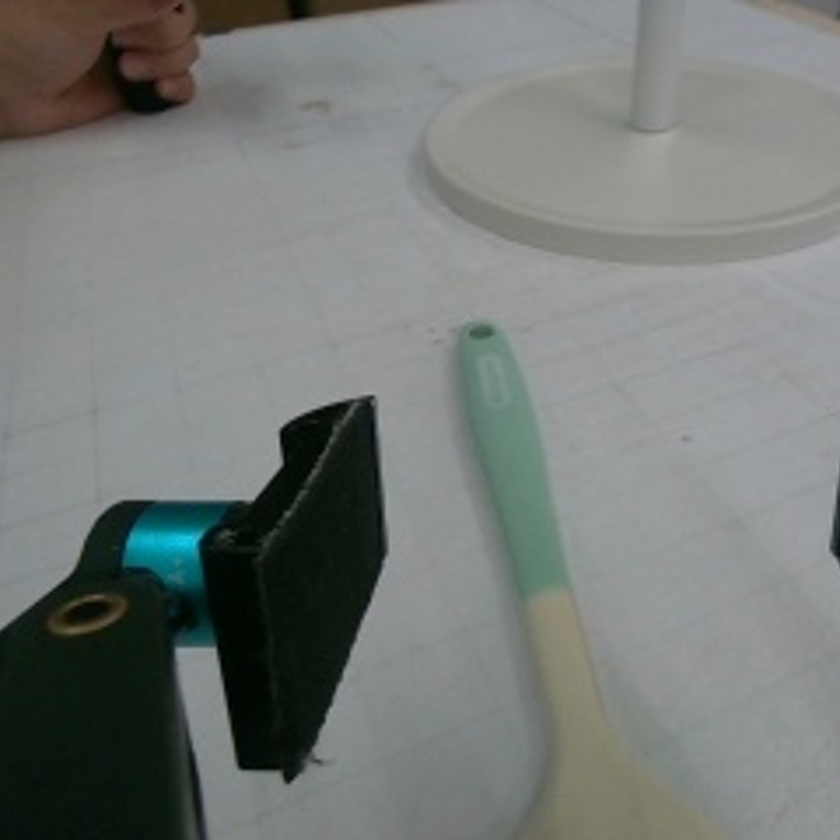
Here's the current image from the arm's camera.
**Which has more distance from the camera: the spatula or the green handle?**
the green handle

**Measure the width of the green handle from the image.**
about 0.016 metres

